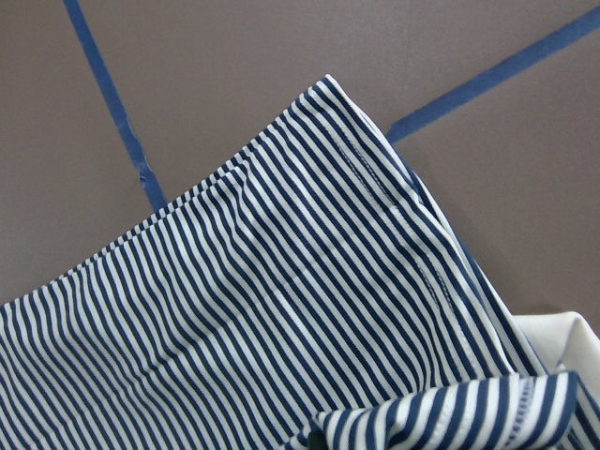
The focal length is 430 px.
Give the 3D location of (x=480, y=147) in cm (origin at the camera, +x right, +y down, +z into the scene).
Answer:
(9.0, -3.8, 21.7)

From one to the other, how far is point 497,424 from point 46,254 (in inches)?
10.15

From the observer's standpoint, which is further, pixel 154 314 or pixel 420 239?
pixel 154 314

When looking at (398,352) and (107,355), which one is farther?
(107,355)

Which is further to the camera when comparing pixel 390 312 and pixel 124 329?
pixel 124 329

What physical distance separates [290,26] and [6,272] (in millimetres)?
230

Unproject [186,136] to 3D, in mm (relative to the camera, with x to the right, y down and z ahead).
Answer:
(-68, -51, 256)

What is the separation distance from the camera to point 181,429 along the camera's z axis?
0.23 m

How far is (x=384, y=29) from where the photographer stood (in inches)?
9.48

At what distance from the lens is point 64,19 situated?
293 millimetres

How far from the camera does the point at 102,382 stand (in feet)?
0.80

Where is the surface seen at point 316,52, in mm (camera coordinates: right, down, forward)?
(9, -97, 245)

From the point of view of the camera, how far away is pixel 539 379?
173 mm

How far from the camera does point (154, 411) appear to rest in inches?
9.26

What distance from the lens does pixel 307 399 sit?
0.21 metres

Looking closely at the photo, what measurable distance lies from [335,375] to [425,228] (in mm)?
85

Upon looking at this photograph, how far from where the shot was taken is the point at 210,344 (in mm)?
230

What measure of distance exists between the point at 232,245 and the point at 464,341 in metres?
0.12

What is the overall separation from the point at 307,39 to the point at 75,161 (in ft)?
0.53

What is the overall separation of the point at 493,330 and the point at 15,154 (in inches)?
11.91

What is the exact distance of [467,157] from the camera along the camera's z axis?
0.22m
